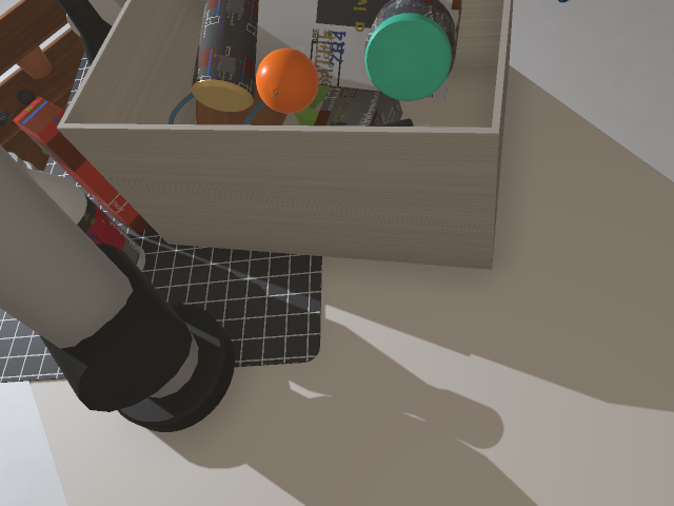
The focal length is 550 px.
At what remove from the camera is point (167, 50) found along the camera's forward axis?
665 mm

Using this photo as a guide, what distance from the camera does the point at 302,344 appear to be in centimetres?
59.7

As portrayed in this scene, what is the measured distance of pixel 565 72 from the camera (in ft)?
5.069

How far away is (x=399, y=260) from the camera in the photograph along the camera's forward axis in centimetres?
61.6

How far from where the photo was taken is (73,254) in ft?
1.275

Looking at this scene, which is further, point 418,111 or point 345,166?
point 418,111

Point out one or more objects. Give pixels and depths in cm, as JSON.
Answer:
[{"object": "jar", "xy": [411, 49], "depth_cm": 50.8}, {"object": "can", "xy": [226, 55], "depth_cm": 56.8}, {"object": "box", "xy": [54, 143], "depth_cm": 57.1}]

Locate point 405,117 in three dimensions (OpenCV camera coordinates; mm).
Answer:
(90, -176, 717)

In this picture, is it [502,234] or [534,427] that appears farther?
[502,234]

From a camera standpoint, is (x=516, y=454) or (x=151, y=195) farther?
(x=151, y=195)

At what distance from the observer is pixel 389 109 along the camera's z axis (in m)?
0.608

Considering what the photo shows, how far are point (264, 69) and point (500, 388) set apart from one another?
1.261 ft

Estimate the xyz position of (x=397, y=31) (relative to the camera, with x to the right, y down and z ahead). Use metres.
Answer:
(0.055, -0.201, 0.500)

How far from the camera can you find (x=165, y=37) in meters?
0.659

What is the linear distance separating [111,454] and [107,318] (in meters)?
0.229

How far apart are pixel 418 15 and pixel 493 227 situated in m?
0.205

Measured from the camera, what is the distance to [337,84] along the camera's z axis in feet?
1.888

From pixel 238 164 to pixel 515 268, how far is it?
1.014 ft
